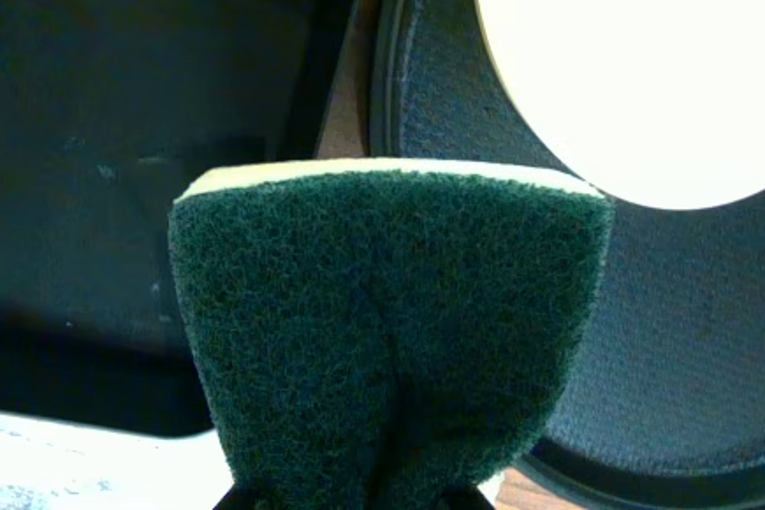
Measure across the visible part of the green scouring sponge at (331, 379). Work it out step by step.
True span ≈ 5.0 cm
Opposite edges: (203, 379), (563, 379)
Span in pixels = 563 - 203 = 360 px
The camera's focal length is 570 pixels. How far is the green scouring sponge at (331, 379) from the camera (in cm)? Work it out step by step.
Depth = focal length · true span / span in pixels = 570 · 5.0 / 360 = 7.9 cm
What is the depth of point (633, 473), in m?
0.269
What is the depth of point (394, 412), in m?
0.083
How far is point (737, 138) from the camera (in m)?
0.226
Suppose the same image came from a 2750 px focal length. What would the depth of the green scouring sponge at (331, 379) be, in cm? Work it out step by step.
Depth = focal length · true span / span in pixels = 2750 · 5.0 / 360 = 38.2 cm
